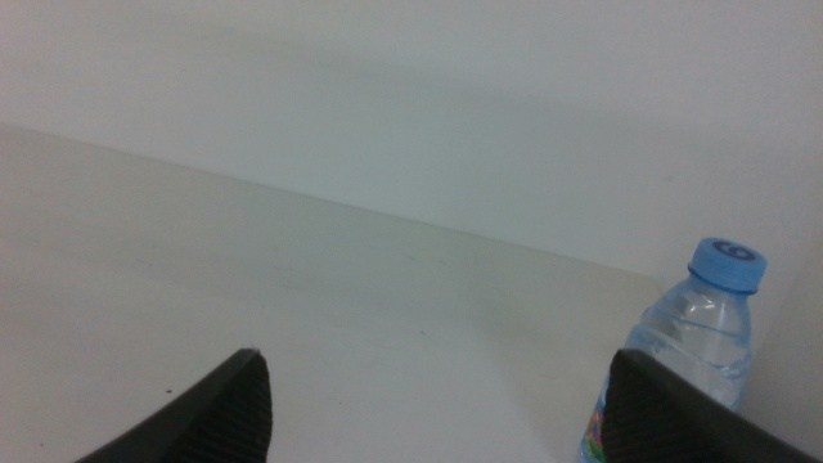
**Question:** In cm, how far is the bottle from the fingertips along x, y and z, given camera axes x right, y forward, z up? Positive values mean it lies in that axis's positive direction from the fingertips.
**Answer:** (12.5, 15.5, -1.5)

